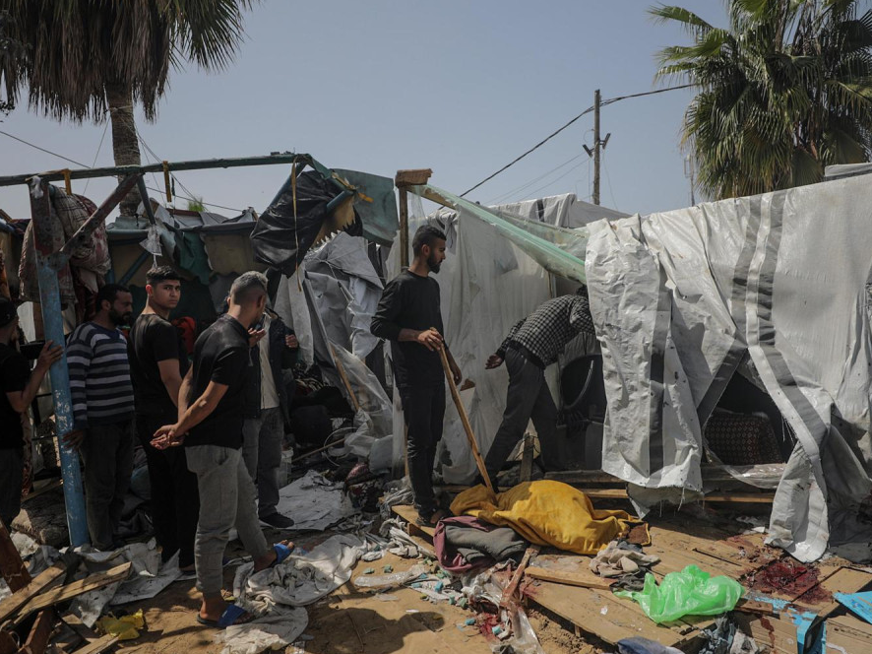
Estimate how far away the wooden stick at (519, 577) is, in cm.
360.5
